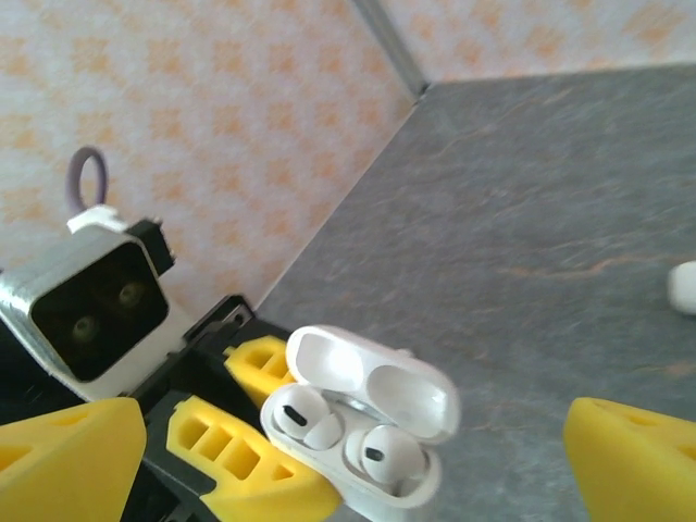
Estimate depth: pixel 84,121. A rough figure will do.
59 centimetres.

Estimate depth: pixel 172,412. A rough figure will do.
15 centimetres.

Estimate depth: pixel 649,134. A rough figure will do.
45 centimetres.

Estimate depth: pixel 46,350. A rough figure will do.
14 centimetres.

